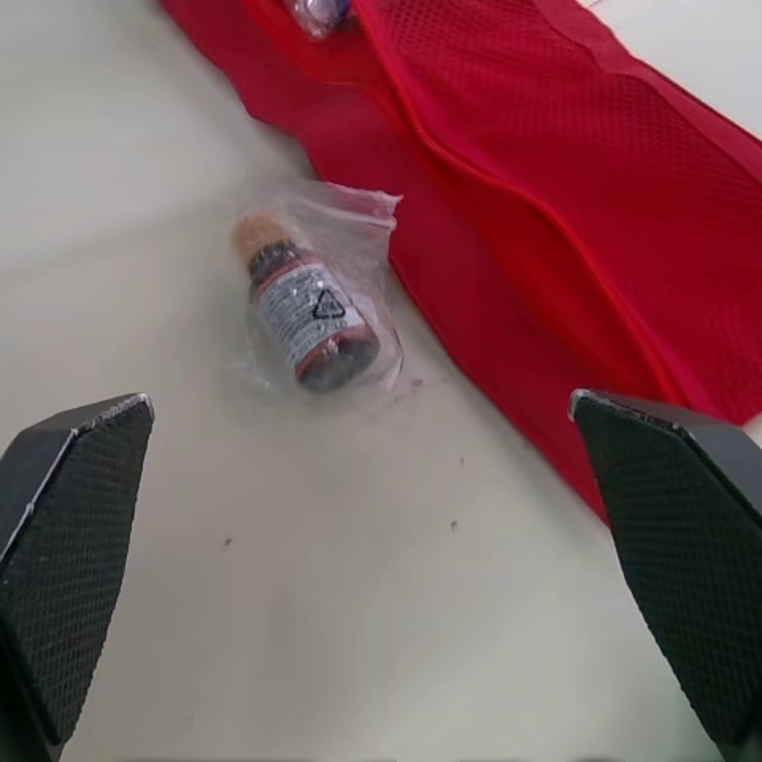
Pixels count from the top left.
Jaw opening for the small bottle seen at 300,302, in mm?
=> 25 mm
